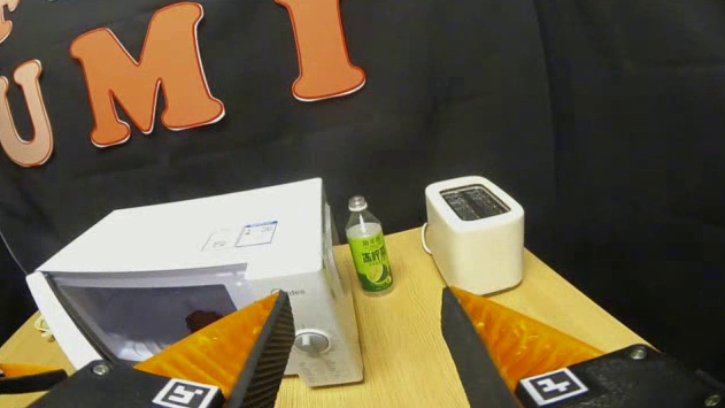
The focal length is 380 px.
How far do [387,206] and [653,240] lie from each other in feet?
2.088

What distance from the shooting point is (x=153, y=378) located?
0.077m

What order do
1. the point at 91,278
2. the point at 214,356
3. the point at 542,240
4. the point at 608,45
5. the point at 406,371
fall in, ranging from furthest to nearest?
1. the point at 542,240
2. the point at 608,45
3. the point at 406,371
4. the point at 91,278
5. the point at 214,356

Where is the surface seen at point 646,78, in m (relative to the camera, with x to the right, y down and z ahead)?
(0.574, -0.242, 0.531)

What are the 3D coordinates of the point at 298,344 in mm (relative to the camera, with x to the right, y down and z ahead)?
(-66, 174, 367)

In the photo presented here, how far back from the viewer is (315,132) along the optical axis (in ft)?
2.477

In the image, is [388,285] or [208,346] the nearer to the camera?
[208,346]

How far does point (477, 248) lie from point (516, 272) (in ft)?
0.315

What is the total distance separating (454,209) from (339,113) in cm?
34.5

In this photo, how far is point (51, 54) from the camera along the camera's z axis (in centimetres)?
57.3

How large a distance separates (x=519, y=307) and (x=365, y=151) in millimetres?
475

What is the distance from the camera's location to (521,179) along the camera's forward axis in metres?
0.855

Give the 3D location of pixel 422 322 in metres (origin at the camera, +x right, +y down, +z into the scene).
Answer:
(0.092, 0.215, 0.550)

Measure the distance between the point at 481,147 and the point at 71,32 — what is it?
3.418ft

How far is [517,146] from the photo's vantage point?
821 mm

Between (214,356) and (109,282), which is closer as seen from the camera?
(214,356)

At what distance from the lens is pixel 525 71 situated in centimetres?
75.2

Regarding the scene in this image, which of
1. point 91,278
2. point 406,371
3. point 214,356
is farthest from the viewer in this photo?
point 406,371

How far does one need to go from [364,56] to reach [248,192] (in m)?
0.400

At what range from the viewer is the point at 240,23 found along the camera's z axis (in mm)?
644

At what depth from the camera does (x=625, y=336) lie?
38.6 centimetres

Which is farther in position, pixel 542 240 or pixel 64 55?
pixel 542 240

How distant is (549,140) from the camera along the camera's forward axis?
2.715ft
